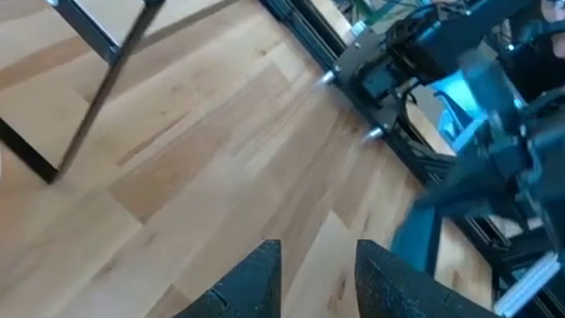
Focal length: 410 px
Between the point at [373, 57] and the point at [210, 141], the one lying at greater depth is the point at [373, 57].
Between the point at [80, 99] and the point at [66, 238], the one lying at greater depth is the point at [80, 99].
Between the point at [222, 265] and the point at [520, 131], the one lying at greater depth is the point at [222, 265].
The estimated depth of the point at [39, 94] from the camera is 30.1 cm.
